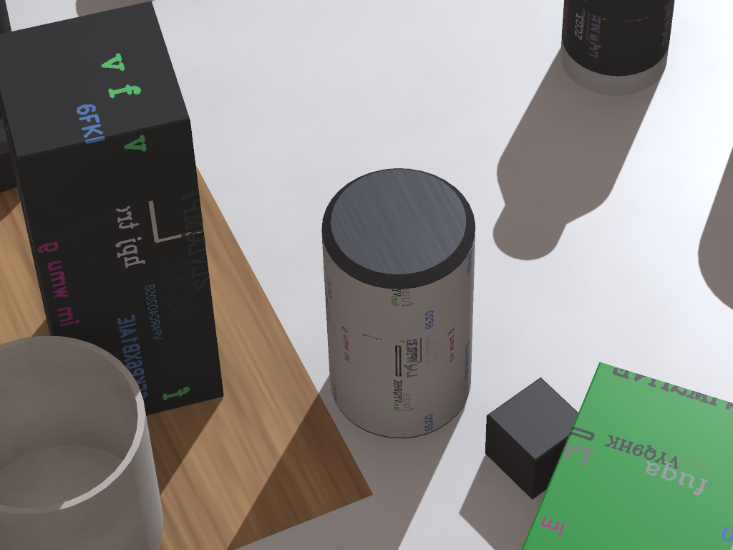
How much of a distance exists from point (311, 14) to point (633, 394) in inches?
13.89

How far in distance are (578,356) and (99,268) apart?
24.4cm

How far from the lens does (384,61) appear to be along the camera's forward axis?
119.0 centimetres

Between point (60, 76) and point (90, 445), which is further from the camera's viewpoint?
point (90, 445)

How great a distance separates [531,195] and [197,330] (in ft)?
0.681

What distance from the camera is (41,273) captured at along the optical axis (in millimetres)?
953

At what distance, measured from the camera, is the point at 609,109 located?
1.166 meters

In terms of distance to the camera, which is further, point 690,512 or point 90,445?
point 90,445

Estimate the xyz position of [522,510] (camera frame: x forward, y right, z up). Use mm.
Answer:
(1019, 70, -106)

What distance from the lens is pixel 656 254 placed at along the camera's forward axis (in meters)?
1.107

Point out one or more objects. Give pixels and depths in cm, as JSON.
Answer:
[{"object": "can", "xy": [399, 301], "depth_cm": 95.6}]

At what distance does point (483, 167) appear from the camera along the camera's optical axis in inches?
45.01

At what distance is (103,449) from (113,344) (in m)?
0.059

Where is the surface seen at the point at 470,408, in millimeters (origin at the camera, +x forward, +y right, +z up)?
(1053, 49, -62)

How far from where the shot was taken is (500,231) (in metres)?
1.118

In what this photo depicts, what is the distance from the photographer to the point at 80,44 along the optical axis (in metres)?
0.931

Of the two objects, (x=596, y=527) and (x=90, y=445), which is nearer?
(x=596, y=527)

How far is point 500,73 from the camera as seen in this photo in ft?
3.881
